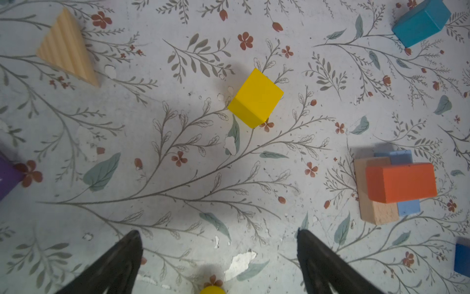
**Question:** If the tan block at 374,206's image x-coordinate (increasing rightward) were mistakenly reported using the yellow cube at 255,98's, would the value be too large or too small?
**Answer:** too small

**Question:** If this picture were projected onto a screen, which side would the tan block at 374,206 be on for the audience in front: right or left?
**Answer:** right

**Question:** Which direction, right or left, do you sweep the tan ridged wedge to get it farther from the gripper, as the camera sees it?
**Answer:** left

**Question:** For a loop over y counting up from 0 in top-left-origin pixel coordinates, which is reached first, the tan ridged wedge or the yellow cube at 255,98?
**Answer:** the tan ridged wedge

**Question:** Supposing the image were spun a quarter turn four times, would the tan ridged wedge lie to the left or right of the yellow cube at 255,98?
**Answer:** left

